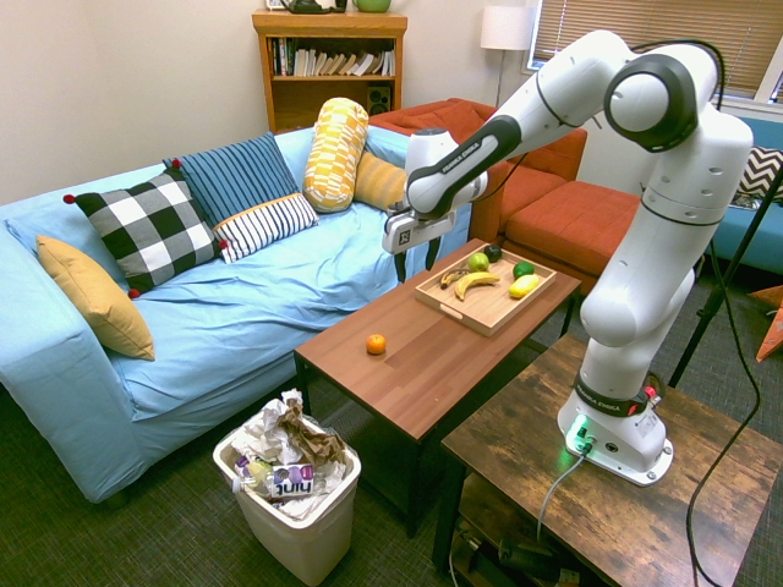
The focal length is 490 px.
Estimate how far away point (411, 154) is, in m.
0.973
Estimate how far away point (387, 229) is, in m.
1.031
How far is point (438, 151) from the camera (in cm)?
95.3
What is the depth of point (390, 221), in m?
1.027
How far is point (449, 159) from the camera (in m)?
0.832
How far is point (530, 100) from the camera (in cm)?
74.6
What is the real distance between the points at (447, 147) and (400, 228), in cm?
19.2
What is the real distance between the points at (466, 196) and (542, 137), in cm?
19.5
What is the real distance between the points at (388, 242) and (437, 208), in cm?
18.9
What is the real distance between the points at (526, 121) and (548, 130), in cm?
3.7
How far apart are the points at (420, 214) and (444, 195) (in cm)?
6.7
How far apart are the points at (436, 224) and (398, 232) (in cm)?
11.5
